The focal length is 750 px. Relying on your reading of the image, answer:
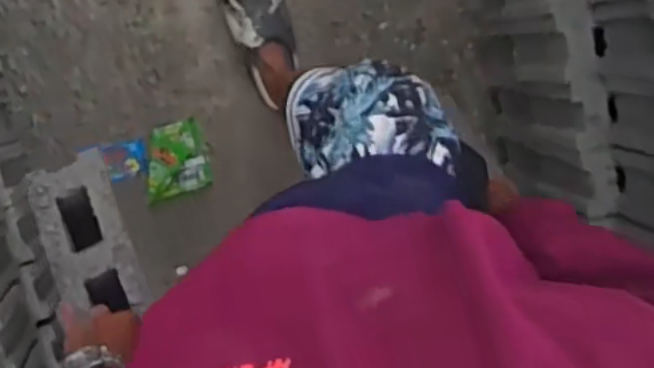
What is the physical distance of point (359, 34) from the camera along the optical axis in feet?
4.820

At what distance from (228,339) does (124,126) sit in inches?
42.97

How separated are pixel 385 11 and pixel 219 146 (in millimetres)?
419

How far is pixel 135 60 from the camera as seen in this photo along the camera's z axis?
1406mm

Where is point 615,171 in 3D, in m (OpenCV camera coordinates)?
(0.402, -0.018, 1.078)

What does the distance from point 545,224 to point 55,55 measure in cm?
103.7

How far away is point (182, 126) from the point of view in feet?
4.651

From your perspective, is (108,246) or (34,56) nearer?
(108,246)

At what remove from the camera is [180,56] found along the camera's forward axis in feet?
4.624

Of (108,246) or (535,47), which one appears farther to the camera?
(535,47)

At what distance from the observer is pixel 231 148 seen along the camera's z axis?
4.770 feet

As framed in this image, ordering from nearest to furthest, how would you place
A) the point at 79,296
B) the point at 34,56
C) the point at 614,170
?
1. the point at 79,296
2. the point at 614,170
3. the point at 34,56

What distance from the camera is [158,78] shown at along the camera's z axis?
55.64 inches

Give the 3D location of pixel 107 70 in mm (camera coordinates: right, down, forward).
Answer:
(-419, -218, 1399)

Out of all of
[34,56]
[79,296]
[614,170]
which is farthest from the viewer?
[34,56]

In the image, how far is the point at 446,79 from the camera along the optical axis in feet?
4.946

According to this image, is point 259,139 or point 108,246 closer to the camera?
point 108,246

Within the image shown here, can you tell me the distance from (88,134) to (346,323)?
1177mm

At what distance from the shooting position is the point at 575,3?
1048mm

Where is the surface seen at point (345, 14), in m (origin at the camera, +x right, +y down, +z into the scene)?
(0.035, -0.334, 1.465)

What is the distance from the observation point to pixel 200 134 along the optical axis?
1.435 metres

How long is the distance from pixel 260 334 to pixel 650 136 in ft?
2.587

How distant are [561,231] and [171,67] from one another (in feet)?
3.095
